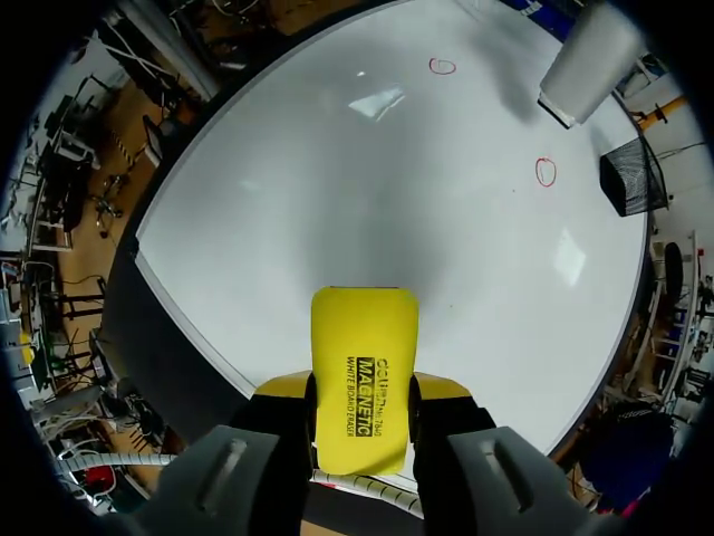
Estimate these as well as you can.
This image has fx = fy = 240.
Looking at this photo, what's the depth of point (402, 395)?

About 9.1 cm.

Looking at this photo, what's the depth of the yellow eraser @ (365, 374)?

About 9.2 cm.

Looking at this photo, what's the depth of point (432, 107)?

About 17.6 cm.

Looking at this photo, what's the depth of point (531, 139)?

About 17.4 cm.

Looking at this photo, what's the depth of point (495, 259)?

About 17.3 cm.

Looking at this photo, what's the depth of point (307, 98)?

About 17.7 cm.

